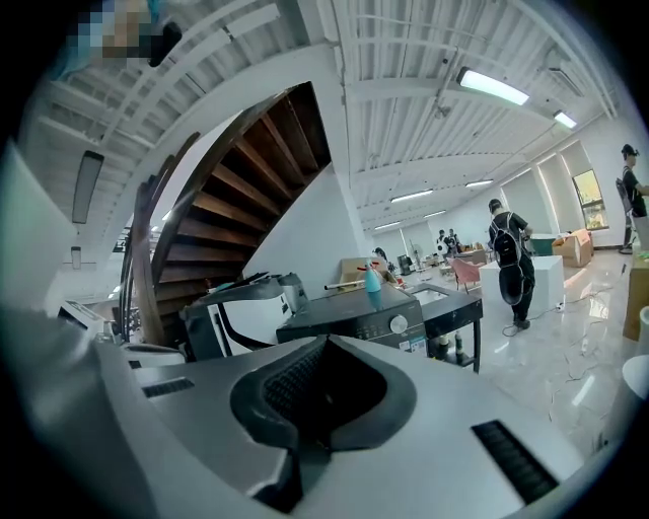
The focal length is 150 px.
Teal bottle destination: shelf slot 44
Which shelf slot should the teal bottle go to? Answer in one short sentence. The teal bottle should go to shelf slot 44.
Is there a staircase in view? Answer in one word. Yes
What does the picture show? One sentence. A wide fisheye view of a bright white room with a curved wooden staircase, a dark machine with a round dial, and several people in dark clothes.
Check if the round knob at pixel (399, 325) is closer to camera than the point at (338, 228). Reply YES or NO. YES
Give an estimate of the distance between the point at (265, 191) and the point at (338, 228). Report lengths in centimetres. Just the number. 104
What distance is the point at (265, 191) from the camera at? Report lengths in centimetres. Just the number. 163
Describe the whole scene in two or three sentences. A fisheye camera looks over a grey and black device in the foreground toward a large white room with a shiny floor. A curved brown staircase rises on the left, and a dark machine with a teal bottle on it sits near the middle. On the right, people in dark clothes stand among boxes, tables and cables.
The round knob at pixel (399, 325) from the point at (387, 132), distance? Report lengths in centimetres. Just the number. 245
